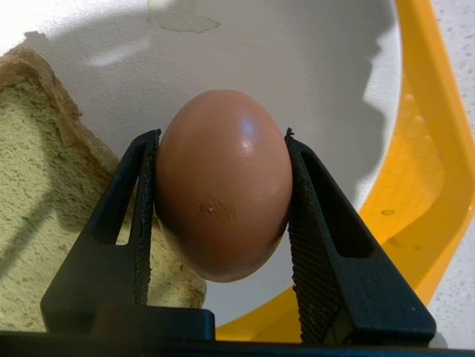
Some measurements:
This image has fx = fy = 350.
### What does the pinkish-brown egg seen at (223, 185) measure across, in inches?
roughly 1.5 in

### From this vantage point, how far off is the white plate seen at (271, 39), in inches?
roughly 4.4 in

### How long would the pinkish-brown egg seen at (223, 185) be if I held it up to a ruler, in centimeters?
roughly 5.7 cm

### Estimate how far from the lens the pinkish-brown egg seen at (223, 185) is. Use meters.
roughly 0.090 m

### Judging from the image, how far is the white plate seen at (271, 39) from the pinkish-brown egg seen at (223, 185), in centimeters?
roughly 5.4 cm

